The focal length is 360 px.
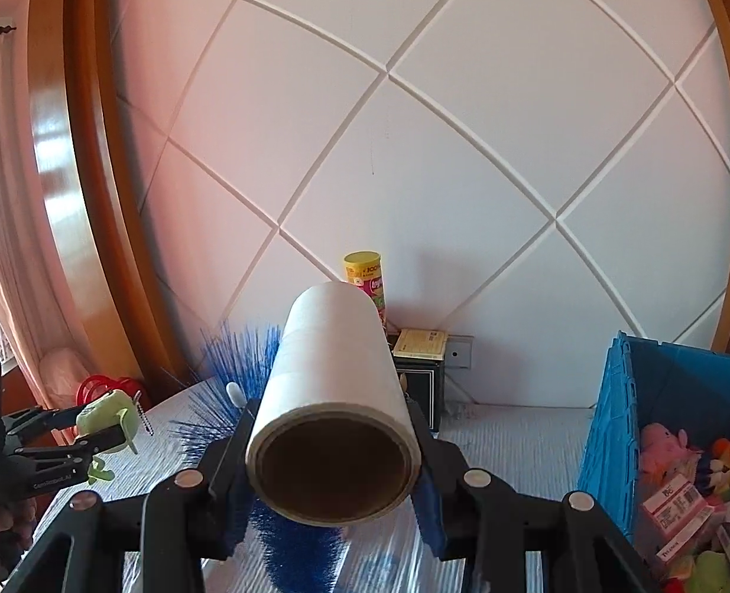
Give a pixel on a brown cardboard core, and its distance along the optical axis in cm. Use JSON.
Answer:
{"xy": [336, 464], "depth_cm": 10.5}

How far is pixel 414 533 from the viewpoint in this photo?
0.525 meters

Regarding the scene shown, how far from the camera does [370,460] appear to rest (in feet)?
0.339

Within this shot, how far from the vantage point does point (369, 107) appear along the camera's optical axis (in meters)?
0.648

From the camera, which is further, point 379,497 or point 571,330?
point 571,330

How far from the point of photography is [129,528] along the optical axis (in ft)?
0.183

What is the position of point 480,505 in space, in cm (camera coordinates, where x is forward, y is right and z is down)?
(6.8, 2.7, 4.5)

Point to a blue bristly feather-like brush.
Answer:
[298, 555]

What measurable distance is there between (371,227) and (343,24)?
44.1 cm

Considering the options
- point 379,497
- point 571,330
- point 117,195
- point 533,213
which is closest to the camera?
point 379,497

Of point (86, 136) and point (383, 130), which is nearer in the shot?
point (383, 130)

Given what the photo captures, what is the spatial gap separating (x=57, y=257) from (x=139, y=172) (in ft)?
2.938

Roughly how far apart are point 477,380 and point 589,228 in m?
0.424

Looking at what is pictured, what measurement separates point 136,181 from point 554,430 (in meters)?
1.284

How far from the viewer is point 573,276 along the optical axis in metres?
0.652

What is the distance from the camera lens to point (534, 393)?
2.544 feet

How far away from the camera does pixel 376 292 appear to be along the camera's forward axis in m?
0.679

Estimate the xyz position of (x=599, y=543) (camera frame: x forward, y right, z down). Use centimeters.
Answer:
(5.2, 5.2, 5.1)

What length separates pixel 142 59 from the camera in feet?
2.357
